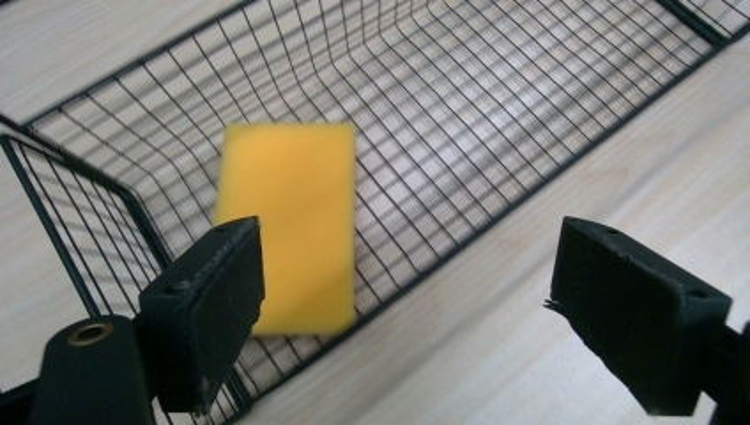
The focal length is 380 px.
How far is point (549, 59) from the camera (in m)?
0.250
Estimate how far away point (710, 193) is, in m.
0.221
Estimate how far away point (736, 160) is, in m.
0.226
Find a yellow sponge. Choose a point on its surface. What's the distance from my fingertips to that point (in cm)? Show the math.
Where the fingertips would meet: at (409, 234), depth ≈ 11.2 cm
Yellow sponge: at (289, 220), depth ≈ 19.7 cm
Ahead = object depth - fingertip depth = 19.7 - 11.2 = 8.5 cm
Right of the fingertips ≈ -5.4 cm
Down from the fingertips ≈ -0.2 cm
Total distance = √(ahead² + right² + down²) = √(8.5² + (-5.4)² + (-0.2)²) = 10.1 cm
